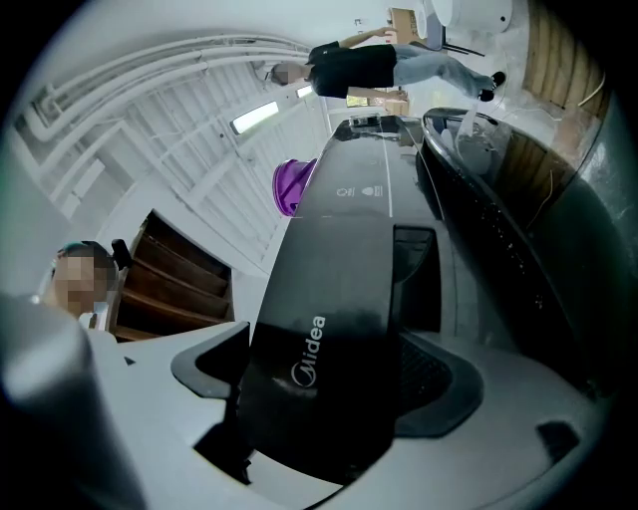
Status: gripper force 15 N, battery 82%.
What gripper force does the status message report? 15 N
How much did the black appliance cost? I can't tell the appliance's price from the photo.
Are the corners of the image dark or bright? The corners are dark, as the round lens view fades to black there.
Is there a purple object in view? Yes, there is a purple object beside the black appliance.
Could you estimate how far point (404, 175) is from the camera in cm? 13.3 centimetres
